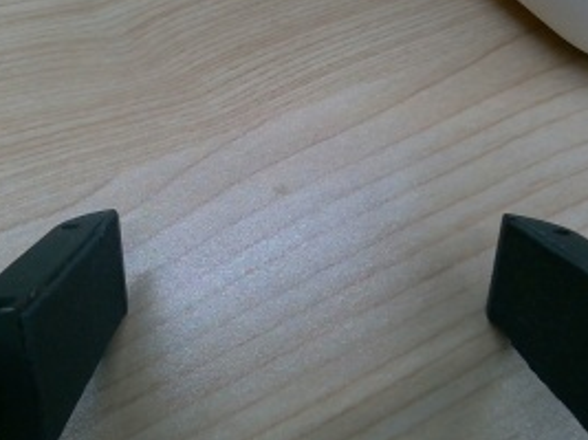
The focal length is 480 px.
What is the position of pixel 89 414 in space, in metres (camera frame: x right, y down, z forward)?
(-0.039, 0.037, 0.089)

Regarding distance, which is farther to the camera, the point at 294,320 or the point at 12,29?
the point at 12,29

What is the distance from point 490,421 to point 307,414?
0.115ft

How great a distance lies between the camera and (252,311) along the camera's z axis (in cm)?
10.1

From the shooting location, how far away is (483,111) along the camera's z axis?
131 mm

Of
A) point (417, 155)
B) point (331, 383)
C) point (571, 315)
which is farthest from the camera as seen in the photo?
point (417, 155)

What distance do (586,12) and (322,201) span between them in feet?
0.278

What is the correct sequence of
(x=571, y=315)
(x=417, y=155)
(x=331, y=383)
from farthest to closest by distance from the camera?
(x=417, y=155), (x=331, y=383), (x=571, y=315)

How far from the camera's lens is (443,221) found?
0.374 feet

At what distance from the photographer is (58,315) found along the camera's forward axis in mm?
65

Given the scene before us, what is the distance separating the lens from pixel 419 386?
96 millimetres

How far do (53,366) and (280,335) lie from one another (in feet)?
0.151

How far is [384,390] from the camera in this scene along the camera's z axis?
0.313ft

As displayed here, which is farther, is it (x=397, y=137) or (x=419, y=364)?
(x=397, y=137)

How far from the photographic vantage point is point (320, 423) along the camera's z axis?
3.61 inches

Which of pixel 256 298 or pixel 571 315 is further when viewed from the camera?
pixel 256 298

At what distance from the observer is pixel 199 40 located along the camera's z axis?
13.6 centimetres

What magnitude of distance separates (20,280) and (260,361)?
49mm

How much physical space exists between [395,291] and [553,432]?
1.52 inches

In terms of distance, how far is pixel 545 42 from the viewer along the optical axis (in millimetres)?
145

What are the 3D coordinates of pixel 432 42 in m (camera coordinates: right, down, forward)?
(0.040, -0.052, 0.142)

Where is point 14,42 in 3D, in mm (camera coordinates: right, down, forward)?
(-81, -51, 131)

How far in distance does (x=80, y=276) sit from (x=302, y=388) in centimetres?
4.8
